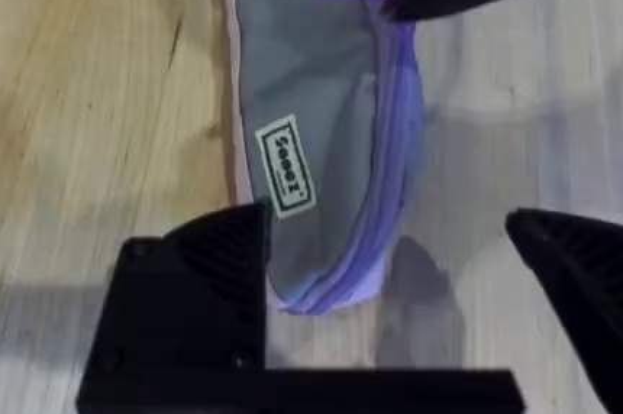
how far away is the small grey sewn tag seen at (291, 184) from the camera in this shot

Roughly 22.7 cm.

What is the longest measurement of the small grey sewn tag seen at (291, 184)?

4.1 cm.

